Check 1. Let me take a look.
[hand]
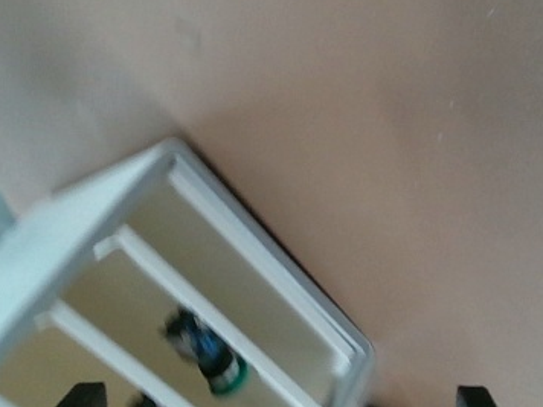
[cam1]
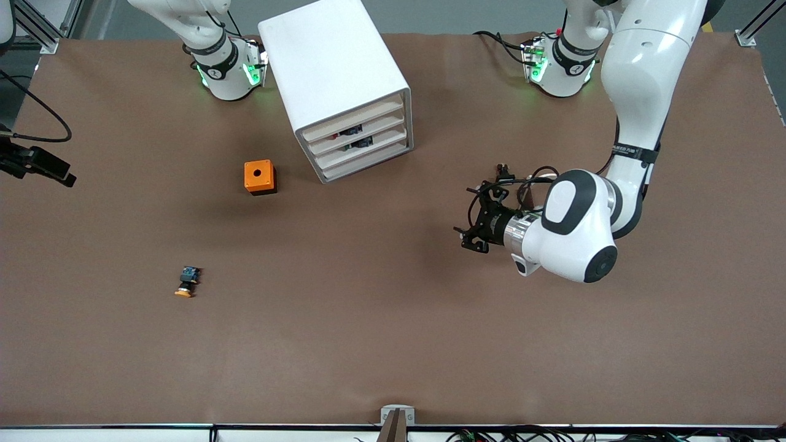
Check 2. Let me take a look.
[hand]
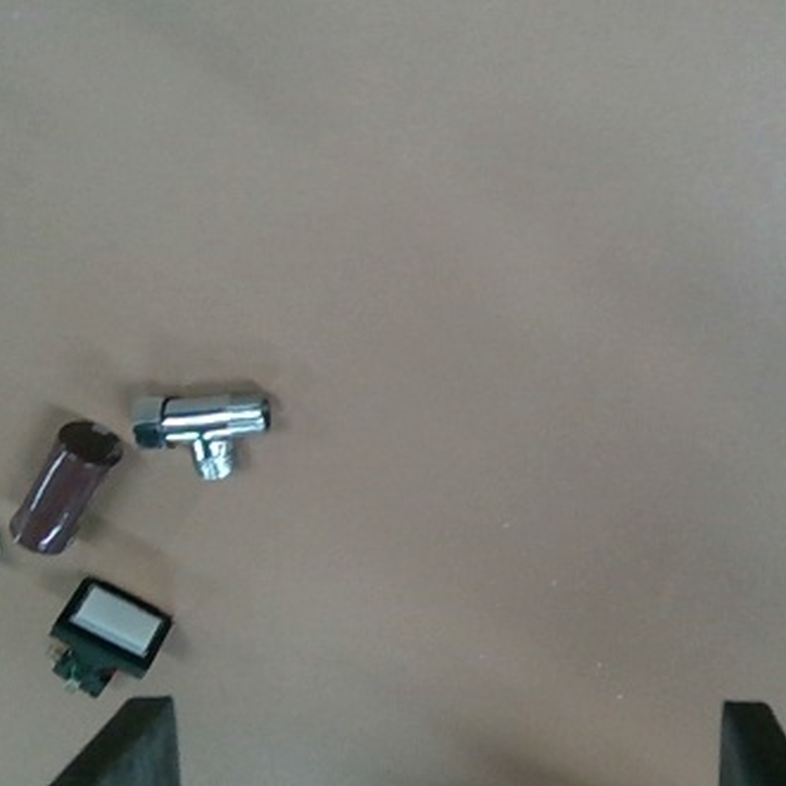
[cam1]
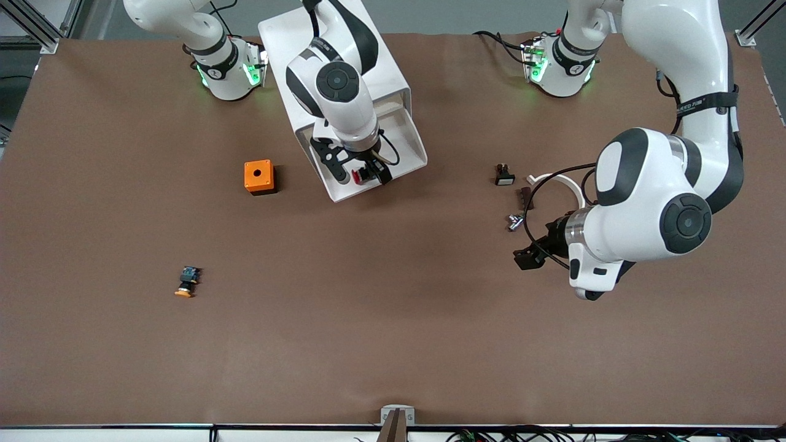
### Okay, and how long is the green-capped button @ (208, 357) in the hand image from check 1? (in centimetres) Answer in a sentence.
At full length, the green-capped button @ (208, 357) in the hand image from check 1 measures close to 8 cm.

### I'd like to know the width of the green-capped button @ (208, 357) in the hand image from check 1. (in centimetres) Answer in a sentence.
Width-wise, the green-capped button @ (208, 357) in the hand image from check 1 comes in at 3 cm.

